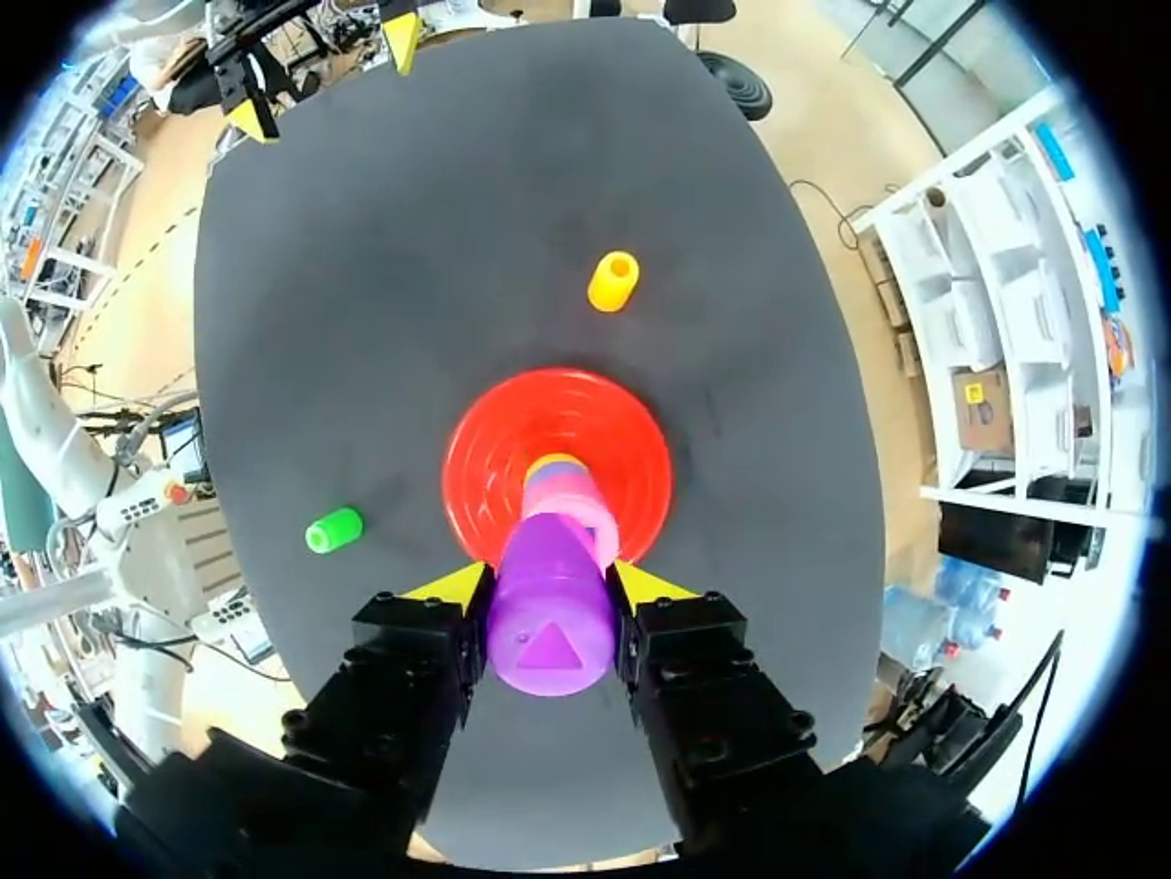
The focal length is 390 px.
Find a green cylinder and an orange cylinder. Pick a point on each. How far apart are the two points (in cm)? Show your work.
Green cylinder: at (333, 531), depth ≈ 24.7 cm
Orange cylinder: at (613, 279), depth ≈ 24.3 cm
Difference across the image ≈ 27.2 cm
Depth difference = 24.7 - 24.3 = 0.4 cm
Total distance = sqrt(difference across the image^2 + depth difference^2) = sqrt(27.2^2 + 0.4^2) = 27.2 cm
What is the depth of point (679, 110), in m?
0.294
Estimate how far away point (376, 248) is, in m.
0.292
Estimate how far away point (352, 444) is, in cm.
29.0
